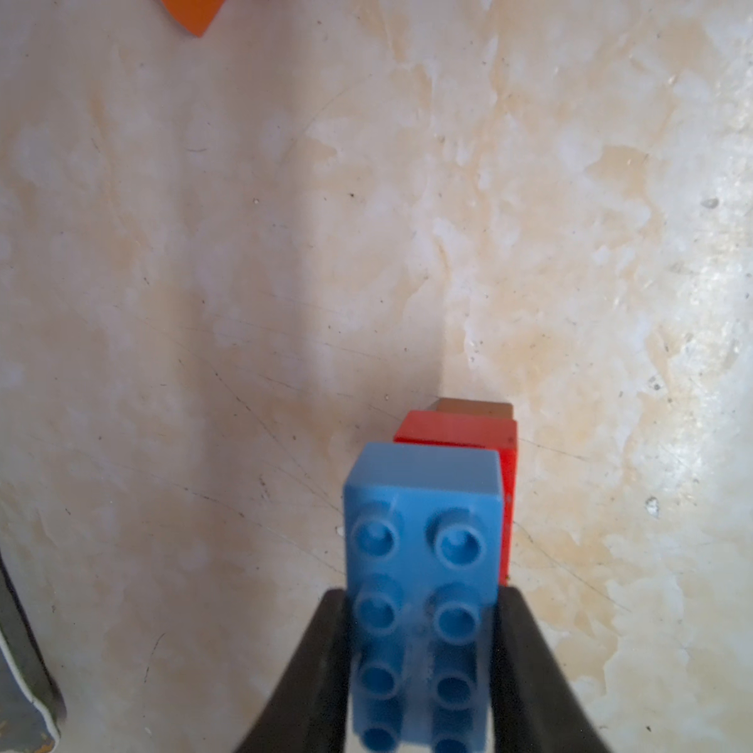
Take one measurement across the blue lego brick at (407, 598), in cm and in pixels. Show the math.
Physical size ≈ 2.8 cm
Edges: (351, 598), (496, 598)
Size in pixels = 496 - 351 = 145 px
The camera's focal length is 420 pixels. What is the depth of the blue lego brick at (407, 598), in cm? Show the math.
Depth = focal length · physical size / size in pixels = 420 · 2.8 / 145 = 8.1 cm
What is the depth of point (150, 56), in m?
0.175
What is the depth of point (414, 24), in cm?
15.3
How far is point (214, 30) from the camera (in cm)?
16.7
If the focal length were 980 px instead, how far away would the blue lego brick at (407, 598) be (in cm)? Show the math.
Depth = focal length · physical size / size in pixels = 980 · 2.8 / 145 = 18.9 cm
